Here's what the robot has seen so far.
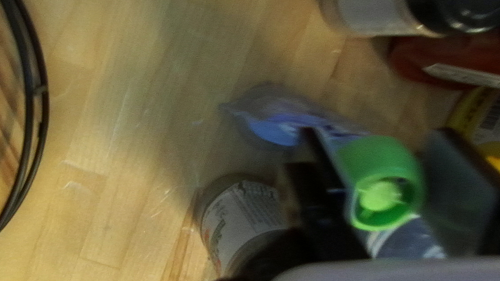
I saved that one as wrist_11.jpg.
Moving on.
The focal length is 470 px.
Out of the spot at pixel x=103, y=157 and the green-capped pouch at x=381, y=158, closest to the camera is the green-capped pouch at x=381, y=158.
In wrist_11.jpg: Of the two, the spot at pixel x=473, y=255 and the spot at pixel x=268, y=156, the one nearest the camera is the spot at pixel x=473, y=255.
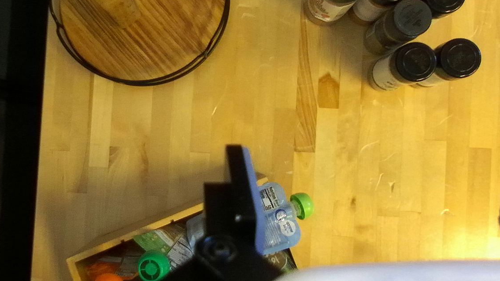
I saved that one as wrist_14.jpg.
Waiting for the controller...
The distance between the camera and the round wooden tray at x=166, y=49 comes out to 61 cm.
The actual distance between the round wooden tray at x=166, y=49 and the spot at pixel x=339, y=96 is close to 24 cm.
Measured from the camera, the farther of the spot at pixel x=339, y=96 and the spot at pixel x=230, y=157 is the spot at pixel x=339, y=96.
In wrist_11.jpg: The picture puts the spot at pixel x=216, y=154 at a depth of 30 cm.
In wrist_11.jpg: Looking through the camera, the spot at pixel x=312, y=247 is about 11 cm away.
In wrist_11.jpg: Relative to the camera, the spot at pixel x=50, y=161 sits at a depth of 27 cm.
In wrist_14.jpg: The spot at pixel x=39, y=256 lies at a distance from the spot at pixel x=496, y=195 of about 62 cm.
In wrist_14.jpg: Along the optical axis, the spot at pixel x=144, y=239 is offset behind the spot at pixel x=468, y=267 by 44 cm.
